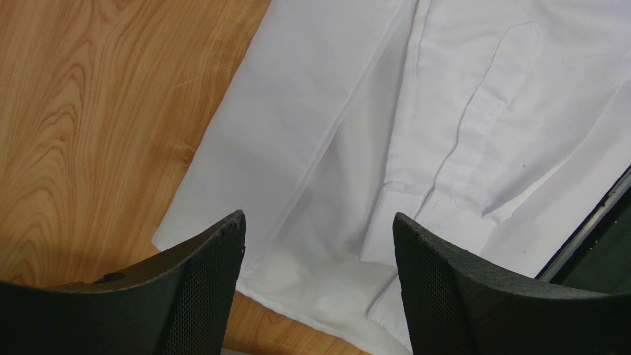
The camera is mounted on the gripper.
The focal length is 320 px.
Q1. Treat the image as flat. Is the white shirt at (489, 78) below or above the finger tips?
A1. above

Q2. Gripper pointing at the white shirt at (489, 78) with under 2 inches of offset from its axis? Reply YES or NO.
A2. NO

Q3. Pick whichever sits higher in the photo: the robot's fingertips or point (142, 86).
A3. point (142, 86)

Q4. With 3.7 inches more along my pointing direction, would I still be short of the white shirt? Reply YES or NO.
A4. YES

